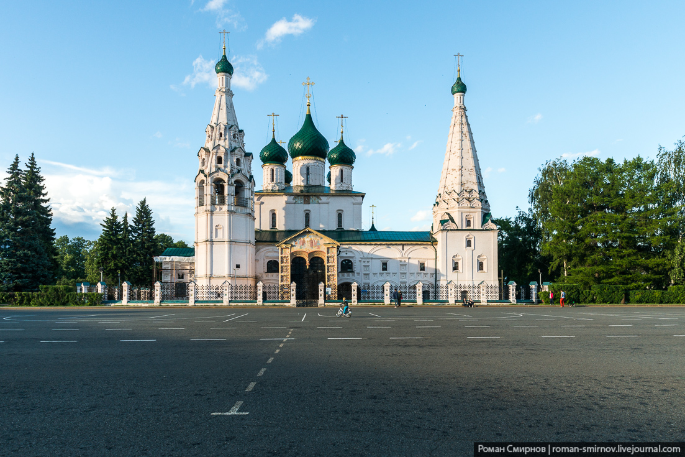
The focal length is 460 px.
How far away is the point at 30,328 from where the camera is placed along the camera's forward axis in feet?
50.9

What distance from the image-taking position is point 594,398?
597cm

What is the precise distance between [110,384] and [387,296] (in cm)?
2980

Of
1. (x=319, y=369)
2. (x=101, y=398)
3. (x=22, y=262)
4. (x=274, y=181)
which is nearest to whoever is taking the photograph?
(x=101, y=398)

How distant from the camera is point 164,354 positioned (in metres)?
9.59

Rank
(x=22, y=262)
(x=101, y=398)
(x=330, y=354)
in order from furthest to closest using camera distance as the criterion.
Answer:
(x=22, y=262)
(x=330, y=354)
(x=101, y=398)

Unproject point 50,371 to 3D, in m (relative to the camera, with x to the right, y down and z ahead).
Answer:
(-4.96, 2.43, 7.83)

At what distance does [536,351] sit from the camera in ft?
32.2

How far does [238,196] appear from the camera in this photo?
41.1 metres

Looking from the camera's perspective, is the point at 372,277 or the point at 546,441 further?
the point at 372,277

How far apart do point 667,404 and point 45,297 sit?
124 feet

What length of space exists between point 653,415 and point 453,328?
32.2 feet

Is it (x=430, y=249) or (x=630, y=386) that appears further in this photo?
(x=430, y=249)

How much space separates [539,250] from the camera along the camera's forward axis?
156ft

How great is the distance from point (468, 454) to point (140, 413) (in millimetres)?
3674

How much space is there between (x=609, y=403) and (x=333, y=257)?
115ft

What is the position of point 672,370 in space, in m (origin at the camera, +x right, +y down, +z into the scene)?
(5.58, 2.39, 7.79)

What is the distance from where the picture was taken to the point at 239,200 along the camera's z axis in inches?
1610

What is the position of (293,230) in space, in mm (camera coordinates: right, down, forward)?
(-4895, 248, 45938)

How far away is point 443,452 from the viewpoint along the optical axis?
164 inches

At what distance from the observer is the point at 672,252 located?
35844 mm

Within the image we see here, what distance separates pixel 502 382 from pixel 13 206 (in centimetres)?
4503

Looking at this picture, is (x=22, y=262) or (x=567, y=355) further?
(x=22, y=262)
